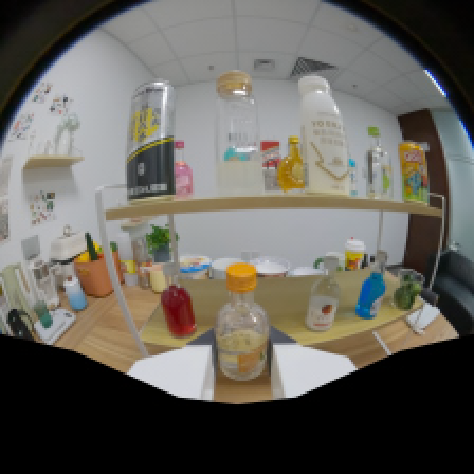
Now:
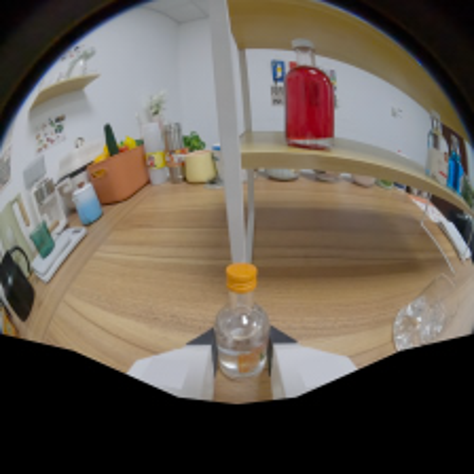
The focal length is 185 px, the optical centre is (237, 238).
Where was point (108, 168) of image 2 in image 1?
[90, 269]
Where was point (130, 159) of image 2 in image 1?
[108, 262]
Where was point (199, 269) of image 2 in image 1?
hidden
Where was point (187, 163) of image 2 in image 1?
[151, 275]
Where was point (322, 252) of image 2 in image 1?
hidden
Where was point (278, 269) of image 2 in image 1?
hidden
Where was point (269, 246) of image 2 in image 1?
hidden
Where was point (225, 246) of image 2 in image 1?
hidden
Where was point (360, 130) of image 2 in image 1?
hidden
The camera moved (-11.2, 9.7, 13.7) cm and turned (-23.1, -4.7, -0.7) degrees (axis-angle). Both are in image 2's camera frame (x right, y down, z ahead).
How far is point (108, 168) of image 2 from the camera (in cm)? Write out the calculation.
Match in image 1: (90, 269)
Lens distortion: too large to triangulate
Depth by eye ≈ 41.0 cm
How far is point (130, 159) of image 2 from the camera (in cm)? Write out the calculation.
Match in image 1: (108, 262)
Lens distortion: too large to triangulate
Depth by eye ≈ 45.8 cm
